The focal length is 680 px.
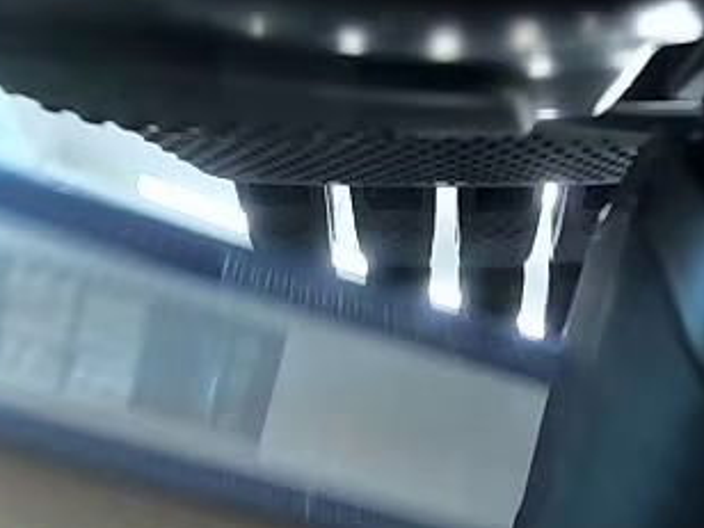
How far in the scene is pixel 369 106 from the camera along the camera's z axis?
0.180 feet

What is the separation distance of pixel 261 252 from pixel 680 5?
96 millimetres

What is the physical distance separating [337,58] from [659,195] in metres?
0.03

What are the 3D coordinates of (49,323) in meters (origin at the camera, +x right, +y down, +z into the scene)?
(-0.056, 0.012, 0.137)

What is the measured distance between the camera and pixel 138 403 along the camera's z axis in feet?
0.46

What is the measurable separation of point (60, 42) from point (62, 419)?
103 mm

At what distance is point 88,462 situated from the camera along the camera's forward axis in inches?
5.68

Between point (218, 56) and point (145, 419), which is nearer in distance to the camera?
point (218, 56)

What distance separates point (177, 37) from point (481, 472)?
0.11 meters

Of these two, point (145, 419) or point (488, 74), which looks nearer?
point (488, 74)

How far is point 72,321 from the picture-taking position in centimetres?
13.7

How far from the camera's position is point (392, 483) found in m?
0.14

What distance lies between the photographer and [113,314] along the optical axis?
0.447ft

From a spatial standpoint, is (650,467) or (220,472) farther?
(220,472)

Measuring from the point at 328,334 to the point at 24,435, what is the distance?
65 millimetres

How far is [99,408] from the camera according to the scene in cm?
14.1

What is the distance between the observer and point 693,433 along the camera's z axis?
4.6 cm

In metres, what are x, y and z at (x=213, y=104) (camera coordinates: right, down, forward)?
(-0.010, -0.012, 0.058)

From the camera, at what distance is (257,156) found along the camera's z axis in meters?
0.08

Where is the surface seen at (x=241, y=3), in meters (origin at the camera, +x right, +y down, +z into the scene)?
(-0.007, -0.017, 0.049)

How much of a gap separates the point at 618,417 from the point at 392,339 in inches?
3.18
